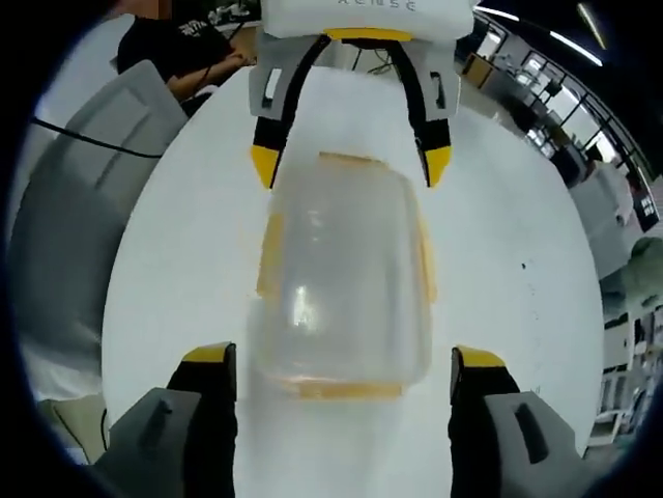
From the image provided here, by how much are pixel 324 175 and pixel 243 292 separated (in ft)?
0.535

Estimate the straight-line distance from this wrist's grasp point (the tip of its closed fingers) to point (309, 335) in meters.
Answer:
0.073

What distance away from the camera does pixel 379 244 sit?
9.16 inches

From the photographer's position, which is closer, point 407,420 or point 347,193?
point 407,420

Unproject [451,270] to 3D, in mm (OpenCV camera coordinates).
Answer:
(132, 21, 236)

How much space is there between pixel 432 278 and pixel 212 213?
25.6 centimetres

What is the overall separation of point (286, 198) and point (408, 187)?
0.158 m

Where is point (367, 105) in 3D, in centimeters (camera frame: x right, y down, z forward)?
(5.2, -27.9, 34.6)

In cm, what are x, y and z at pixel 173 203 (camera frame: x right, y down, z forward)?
(-20.7, -6.1, 21.1)

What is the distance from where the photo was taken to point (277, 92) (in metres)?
0.099

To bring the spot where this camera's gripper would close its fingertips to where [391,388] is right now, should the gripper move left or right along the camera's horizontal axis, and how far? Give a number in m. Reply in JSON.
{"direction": "right", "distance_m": 0.038}

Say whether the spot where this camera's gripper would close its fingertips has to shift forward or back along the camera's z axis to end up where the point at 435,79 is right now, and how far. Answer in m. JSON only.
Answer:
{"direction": "back", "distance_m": 0.040}

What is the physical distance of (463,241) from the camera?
10.07 inches

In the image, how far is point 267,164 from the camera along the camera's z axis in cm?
14.1

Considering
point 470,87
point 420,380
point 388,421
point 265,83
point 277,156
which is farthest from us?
point 470,87

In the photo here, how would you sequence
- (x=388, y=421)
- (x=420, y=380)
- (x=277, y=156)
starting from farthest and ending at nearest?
(x=420, y=380) → (x=388, y=421) → (x=277, y=156)

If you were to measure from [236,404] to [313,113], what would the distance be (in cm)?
40.4

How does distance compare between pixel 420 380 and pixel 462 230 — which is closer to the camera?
pixel 420 380

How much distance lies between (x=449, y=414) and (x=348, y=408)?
0.117 m

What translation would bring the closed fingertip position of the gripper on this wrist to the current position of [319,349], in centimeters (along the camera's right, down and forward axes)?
(-2.9, 3.1, 5.5)

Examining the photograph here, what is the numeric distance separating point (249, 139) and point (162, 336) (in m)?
0.275

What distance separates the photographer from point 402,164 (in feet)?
0.951

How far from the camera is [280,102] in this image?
103 mm

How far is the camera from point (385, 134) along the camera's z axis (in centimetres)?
31.4

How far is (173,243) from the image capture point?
194 mm

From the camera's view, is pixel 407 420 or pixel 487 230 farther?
pixel 487 230

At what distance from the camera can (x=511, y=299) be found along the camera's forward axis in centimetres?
23.7
